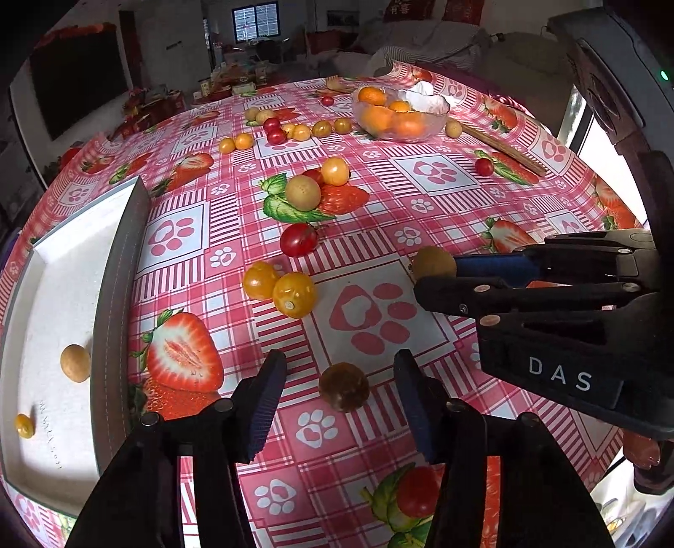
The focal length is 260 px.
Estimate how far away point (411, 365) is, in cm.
9.8
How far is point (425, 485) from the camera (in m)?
0.08
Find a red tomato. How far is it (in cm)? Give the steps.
Position in the image: (298, 239)
Edges: (282, 251), (315, 229)
Apparent span = sqrt((315 - 282)^2 + (251 - 229)^2) = 40 px
Physical span ≈ 2.4 cm
Depth = focal length * physical span / apparent span = 260 * 2.4 / 40 = 15.6 cm
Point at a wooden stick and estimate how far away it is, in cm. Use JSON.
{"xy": [501, 148], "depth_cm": 26.9}
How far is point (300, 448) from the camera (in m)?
0.10
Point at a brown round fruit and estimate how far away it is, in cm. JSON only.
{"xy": [343, 387], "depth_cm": 10.2}
